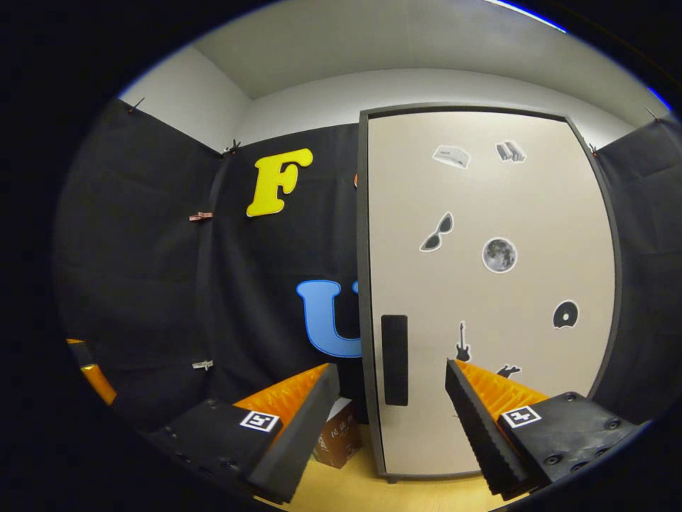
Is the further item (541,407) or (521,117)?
(521,117)

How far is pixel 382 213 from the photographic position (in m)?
0.285

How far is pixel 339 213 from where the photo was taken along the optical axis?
806 millimetres

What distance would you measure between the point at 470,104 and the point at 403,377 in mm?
487

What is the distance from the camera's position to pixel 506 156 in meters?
0.229

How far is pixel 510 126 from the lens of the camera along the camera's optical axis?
0.751 ft

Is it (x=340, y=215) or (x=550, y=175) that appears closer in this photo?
(x=550, y=175)

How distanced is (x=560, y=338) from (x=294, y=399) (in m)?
0.314

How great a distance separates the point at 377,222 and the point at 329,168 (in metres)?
0.689

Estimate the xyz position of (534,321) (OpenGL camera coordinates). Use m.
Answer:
(0.230, -0.091, -0.192)

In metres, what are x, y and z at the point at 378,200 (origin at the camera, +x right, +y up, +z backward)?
(0.047, 0.084, -0.290)

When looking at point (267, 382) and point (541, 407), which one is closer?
point (541, 407)

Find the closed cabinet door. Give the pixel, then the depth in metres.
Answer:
(492, 284), 0.221 metres

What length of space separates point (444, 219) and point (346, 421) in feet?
2.067

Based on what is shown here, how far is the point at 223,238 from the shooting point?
34.39 inches

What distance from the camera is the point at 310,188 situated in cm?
86.6

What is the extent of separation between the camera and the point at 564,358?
0.534 ft

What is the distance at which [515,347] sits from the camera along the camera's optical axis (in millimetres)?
197
